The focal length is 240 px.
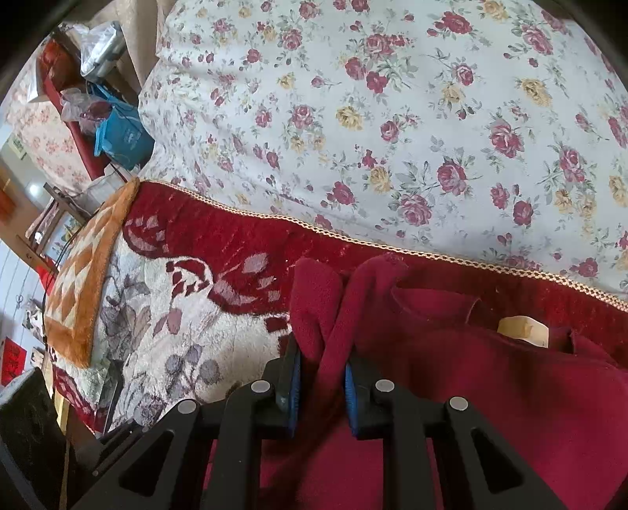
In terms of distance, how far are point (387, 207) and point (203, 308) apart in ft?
0.699

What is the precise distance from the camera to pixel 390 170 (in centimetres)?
19.0

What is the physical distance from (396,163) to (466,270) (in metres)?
0.116

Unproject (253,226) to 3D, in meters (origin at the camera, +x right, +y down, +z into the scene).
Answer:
(-0.085, -0.070, 0.319)

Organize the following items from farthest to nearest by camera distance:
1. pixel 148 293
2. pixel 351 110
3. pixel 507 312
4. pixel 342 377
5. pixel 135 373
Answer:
pixel 148 293, pixel 135 373, pixel 351 110, pixel 507 312, pixel 342 377

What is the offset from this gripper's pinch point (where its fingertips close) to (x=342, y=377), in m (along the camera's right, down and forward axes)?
(0.010, 0.005, -0.035)

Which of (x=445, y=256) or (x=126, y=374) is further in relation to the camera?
(x=126, y=374)

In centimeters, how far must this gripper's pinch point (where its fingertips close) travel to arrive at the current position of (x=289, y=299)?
10.5

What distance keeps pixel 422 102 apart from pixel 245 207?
11.07 inches

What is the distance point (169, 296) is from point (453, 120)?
0.409 meters

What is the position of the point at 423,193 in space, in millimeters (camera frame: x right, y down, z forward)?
(92, -72, 185)

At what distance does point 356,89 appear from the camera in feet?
0.552

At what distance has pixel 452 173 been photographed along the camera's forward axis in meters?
0.160

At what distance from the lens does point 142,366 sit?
24.6 cm

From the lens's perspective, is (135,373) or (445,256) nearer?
(445,256)

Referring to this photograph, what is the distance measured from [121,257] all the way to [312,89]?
1.265 ft

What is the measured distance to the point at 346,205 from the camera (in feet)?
0.792

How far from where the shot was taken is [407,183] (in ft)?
0.617

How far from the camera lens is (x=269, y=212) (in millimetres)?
323

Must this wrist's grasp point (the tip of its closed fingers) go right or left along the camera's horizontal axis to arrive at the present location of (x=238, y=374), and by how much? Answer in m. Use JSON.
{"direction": "left", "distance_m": 0.068}

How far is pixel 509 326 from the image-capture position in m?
0.132

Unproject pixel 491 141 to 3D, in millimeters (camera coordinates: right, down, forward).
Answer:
(133, -104, 125)

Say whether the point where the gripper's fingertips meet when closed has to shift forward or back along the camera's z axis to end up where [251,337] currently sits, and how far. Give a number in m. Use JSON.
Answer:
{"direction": "forward", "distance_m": 0.081}

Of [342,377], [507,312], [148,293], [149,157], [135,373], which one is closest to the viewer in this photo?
[342,377]

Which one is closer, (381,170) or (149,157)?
(381,170)

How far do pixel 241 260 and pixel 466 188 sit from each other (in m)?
0.248

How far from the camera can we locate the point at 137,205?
34.8cm
